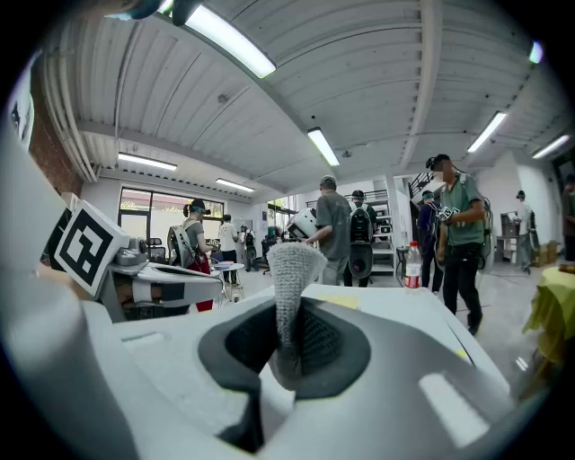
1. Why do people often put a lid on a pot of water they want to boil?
A lid traps heat and steam, so the water boils sooner.
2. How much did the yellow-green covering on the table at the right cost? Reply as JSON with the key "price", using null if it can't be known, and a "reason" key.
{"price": null, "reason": "The photo can't show what it cost."}
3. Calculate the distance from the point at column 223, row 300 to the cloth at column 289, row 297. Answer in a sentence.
I'd say 2.72 metres.
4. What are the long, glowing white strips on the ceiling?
Ceiling lights
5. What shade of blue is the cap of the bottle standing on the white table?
It's not blue; it's red.
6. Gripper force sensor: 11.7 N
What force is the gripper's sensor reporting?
The gripper's force sensor reports 11.7 N.
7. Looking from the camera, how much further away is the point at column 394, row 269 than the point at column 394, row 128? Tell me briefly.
Approximately 0.91 metres.
